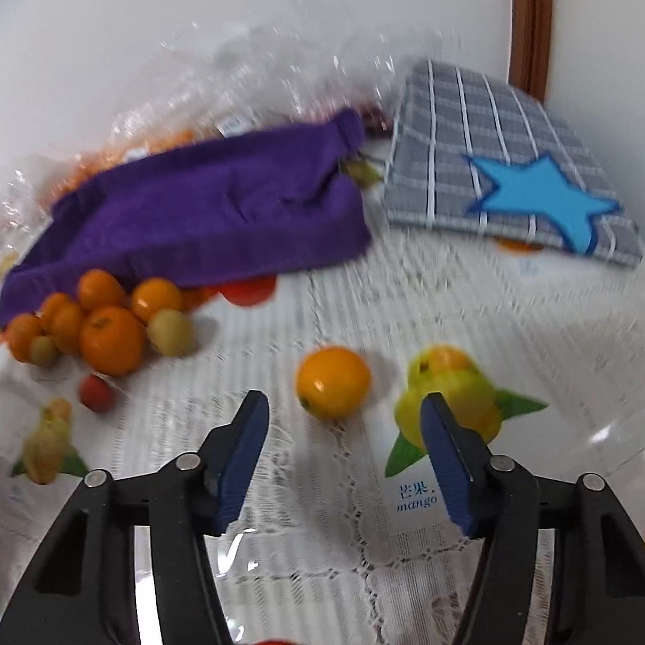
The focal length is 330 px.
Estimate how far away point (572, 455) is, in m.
0.122
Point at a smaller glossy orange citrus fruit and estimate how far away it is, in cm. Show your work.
Position in the image: (332, 381)
Endpoints: (311, 413), (352, 351)
Apparent size = √((352 - 311)² + (413 - 351)²) = 74 px
Actual size ≈ 3.3 cm
Distance from the camera = focal length × actual size / apparent size = 330 × 3.3 / 74 = 14.7 cm
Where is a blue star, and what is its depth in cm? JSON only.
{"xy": [537, 188], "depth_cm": 24.0}
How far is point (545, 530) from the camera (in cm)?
10.2
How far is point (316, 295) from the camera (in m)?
0.203
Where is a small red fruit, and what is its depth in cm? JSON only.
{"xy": [95, 393], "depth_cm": 14.5}
